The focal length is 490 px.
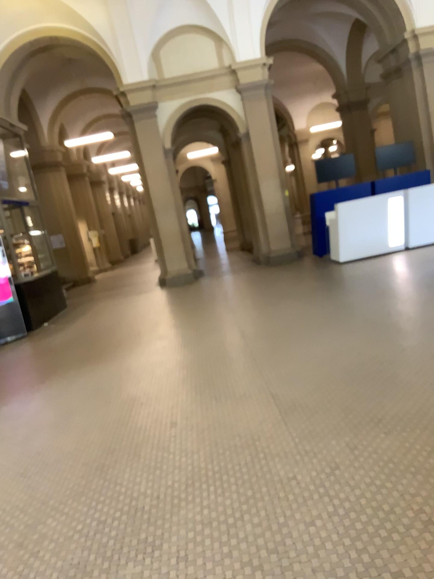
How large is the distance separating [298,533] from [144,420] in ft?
6.05

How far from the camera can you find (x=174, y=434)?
3.40 meters

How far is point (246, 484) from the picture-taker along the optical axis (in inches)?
103

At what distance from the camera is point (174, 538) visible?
7.50 feet

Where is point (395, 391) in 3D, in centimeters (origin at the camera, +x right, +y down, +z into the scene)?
(123, 72, 337)

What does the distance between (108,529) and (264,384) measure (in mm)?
1831

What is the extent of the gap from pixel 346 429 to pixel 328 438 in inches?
5.7

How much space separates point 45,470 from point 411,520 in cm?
231

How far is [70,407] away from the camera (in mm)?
4402

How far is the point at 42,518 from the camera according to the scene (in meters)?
2.69

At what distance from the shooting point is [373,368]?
386cm

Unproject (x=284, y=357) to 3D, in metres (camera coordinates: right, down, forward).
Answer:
(0.62, 0.65, 4.53)

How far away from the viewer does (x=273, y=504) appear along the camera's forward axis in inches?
93.9

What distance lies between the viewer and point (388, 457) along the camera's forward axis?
2592 mm

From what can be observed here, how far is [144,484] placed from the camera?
2.82 meters

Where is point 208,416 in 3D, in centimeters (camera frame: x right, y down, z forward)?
(-7, 95, 359)
